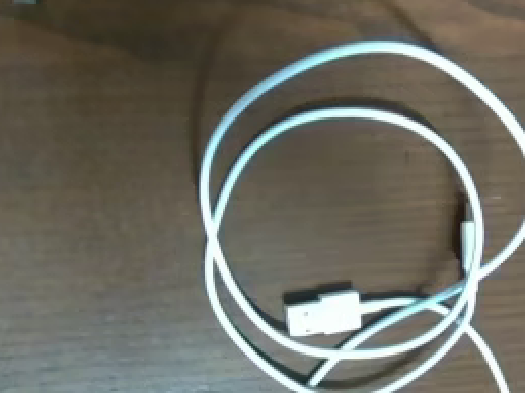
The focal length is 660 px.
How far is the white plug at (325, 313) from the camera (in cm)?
23.5
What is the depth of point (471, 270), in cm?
23.7
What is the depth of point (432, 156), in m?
0.238
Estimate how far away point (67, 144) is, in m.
0.211
